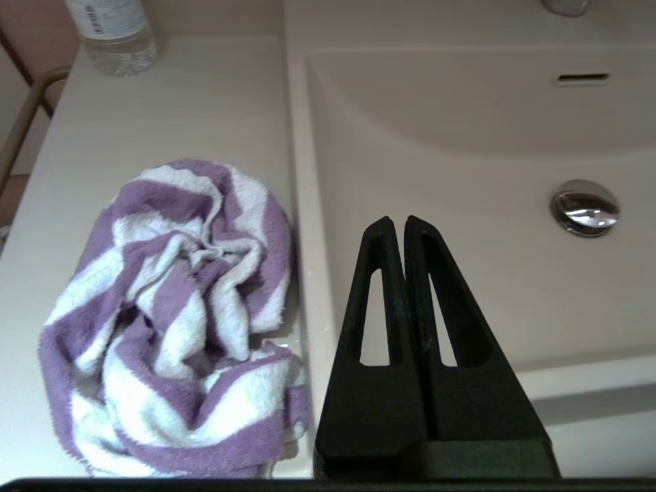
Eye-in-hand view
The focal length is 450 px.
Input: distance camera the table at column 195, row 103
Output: 45.1 centimetres from the camera.
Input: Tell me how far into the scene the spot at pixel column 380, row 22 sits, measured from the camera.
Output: The depth is 44.9 centimetres.
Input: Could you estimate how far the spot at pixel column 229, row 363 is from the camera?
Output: Maybe 26.9 centimetres.
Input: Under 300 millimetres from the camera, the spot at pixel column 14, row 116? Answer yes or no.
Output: no
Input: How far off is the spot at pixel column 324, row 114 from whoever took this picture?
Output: 41.5 centimetres or so.
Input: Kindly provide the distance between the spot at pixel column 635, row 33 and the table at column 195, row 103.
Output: Somewhere around 45.4 centimetres.
